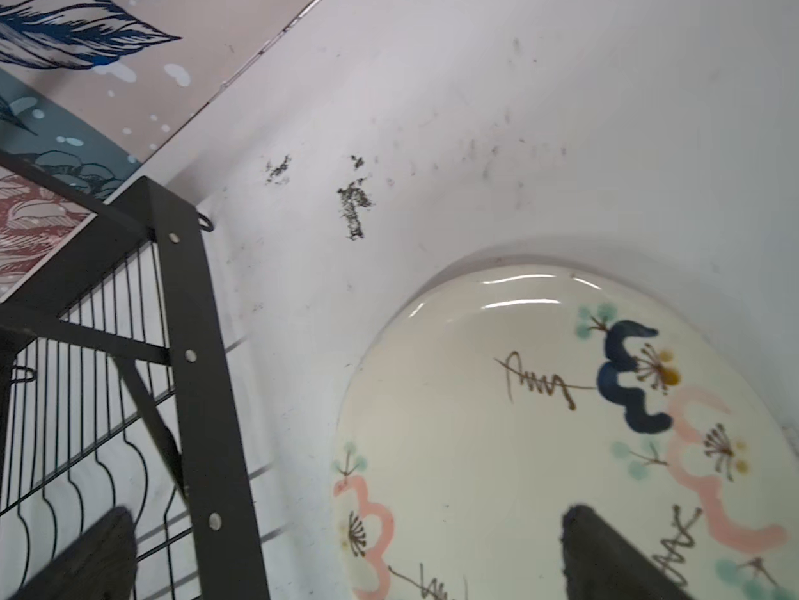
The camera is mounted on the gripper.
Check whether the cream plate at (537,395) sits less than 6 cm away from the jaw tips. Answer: nope
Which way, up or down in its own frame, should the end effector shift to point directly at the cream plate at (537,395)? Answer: down
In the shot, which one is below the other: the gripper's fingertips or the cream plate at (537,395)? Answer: the gripper's fingertips
